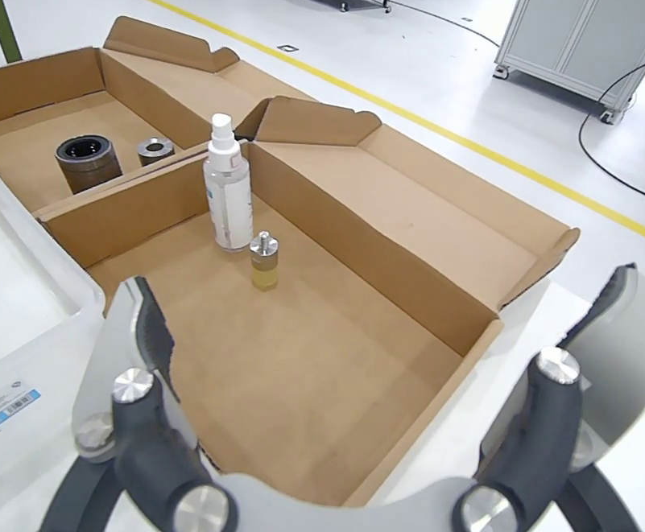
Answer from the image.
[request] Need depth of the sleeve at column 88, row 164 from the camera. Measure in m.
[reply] It's about 0.392 m away.
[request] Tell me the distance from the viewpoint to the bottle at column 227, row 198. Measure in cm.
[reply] The bottle at column 227, row 198 sits about 36.8 cm away.
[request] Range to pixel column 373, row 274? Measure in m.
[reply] It's 0.392 m away.
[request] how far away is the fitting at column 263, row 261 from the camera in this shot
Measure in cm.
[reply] Approximately 36.4 cm.
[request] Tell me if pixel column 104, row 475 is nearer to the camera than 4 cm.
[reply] No
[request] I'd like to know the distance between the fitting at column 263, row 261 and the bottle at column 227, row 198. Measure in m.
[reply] The distance is about 0.069 m.
